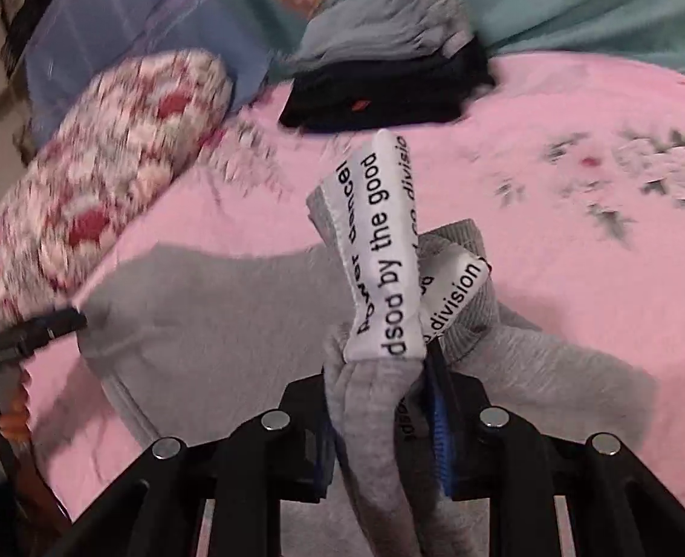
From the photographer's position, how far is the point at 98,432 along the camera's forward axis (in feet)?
0.919

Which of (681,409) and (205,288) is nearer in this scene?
(681,409)

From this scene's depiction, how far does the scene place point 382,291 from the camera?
3.70 inches

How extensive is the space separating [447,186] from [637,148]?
23.0 centimetres

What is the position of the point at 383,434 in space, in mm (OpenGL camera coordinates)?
(10, -40, -89)

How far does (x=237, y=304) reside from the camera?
1.002 ft

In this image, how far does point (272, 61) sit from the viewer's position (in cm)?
63.9

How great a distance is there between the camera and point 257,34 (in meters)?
0.615

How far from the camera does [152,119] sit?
0.583 m

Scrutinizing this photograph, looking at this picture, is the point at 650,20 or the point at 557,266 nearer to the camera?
the point at 557,266

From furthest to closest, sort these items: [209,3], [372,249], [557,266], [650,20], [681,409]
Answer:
[209,3] > [650,20] > [557,266] > [681,409] > [372,249]

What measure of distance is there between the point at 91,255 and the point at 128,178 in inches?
5.73

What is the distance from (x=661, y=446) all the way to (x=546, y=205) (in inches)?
9.13

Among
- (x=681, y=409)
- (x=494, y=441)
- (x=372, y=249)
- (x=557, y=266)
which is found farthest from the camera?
(x=557, y=266)

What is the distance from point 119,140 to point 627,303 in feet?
2.498

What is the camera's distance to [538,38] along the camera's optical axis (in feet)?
1.381

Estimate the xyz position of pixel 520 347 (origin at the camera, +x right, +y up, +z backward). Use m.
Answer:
(0.091, -0.037, -0.176)

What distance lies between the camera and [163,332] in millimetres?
311

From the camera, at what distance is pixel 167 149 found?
0.597 meters

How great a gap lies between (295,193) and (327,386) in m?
0.378

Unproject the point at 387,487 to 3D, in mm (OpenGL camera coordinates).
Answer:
(10, -56, -88)

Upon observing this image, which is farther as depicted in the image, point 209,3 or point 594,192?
point 209,3
